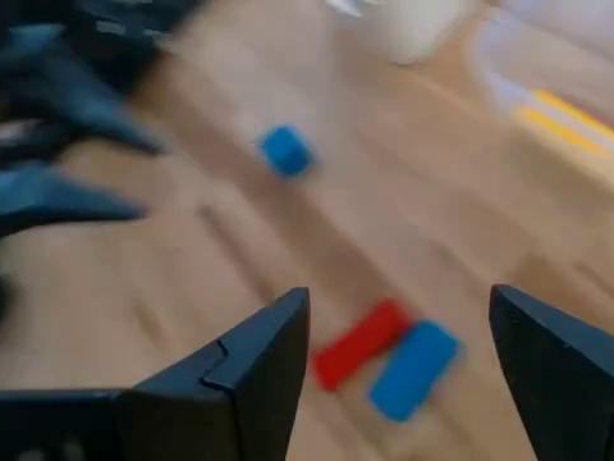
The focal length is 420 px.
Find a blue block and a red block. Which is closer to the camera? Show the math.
Blue block: at (426, 351), depth: about 25.5 cm
Red block: at (380, 328), depth: about 28.2 cm
Depths: 25.5 < 28.2
Closer: blue block
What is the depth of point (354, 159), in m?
0.350
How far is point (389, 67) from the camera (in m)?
0.368
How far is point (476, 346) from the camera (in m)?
0.270
